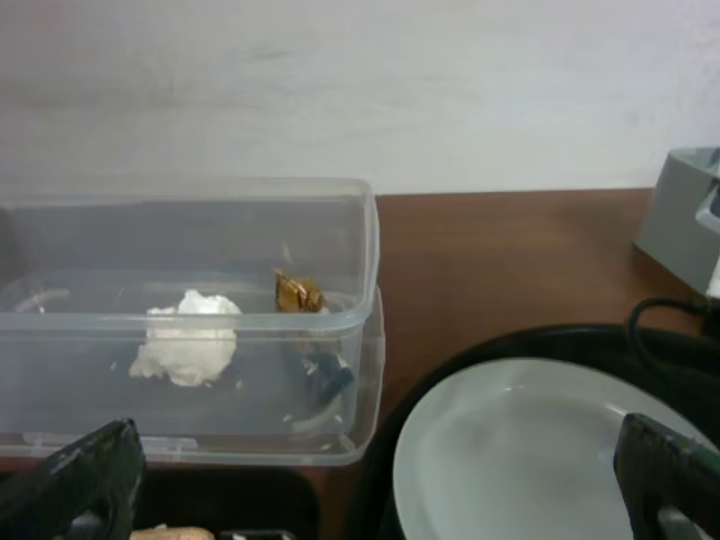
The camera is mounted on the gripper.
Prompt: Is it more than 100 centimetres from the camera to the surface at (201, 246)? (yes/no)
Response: No.

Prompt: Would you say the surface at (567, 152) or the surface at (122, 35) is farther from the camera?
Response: The surface at (567, 152).

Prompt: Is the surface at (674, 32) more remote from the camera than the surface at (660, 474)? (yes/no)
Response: Yes.

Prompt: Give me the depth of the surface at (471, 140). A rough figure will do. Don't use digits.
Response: Sixty centimetres.

